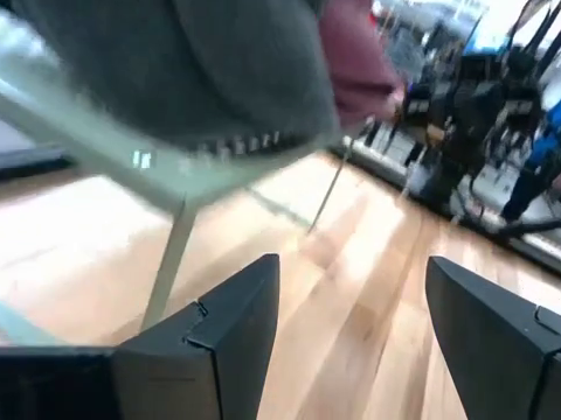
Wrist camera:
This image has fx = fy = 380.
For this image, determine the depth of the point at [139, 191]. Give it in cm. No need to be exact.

16 centimetres.

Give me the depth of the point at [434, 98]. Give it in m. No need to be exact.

0.53 metres.

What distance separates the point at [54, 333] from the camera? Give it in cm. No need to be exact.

26 centimetres.

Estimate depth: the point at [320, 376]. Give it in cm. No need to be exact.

30 centimetres.

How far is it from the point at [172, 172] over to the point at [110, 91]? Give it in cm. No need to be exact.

5 centimetres.

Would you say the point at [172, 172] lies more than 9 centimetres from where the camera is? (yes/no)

Yes.

